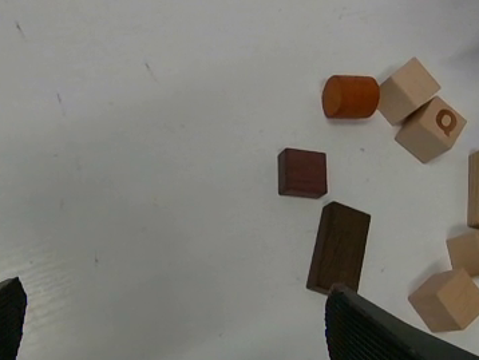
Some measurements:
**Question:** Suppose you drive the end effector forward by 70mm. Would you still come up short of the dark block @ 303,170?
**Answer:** Yes.

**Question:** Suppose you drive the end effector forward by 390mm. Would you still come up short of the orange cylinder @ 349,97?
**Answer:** No.

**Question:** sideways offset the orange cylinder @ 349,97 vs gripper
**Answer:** 11.0cm right.

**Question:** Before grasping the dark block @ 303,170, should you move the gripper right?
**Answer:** Yes.

